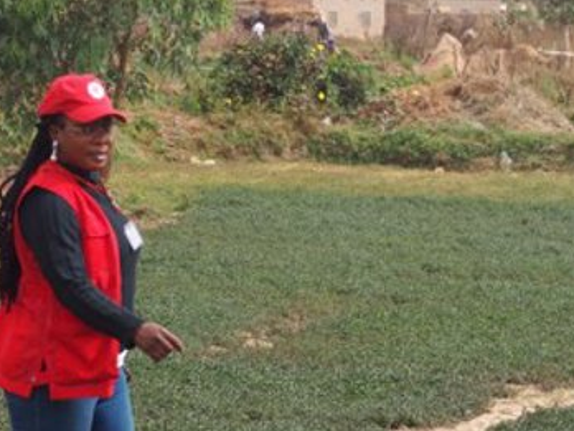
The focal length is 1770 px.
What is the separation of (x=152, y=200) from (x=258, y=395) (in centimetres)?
1067

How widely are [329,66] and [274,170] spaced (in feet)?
17.5

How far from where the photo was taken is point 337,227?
2017cm

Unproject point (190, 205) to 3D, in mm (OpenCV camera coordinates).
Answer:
(-1194, -122, 21941)

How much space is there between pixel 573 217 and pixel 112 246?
16.3m

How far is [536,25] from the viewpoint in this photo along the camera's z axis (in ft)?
149

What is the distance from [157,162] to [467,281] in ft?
36.9

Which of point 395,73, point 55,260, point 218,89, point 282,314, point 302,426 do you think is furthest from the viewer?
point 395,73

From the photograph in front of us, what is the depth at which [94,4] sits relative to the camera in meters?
23.6

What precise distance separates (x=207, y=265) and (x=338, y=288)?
1621 mm

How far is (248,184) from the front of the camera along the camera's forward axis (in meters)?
24.6

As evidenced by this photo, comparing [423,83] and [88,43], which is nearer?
[88,43]

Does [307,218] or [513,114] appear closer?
[307,218]

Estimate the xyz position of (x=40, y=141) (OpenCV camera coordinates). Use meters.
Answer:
(-0.84, -0.25, 6.10)

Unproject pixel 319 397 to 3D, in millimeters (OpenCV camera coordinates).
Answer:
(209, 1181, 11478)

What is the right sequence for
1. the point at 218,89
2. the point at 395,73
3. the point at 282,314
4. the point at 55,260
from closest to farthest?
the point at 55,260 → the point at 282,314 → the point at 218,89 → the point at 395,73

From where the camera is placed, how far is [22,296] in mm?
5950

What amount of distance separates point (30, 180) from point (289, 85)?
2532 centimetres

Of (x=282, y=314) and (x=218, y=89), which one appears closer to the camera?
(x=282, y=314)

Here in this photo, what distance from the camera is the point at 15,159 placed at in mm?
24359

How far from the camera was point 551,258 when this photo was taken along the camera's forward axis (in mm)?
18194

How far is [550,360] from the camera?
1291 cm

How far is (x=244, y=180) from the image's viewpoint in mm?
25279
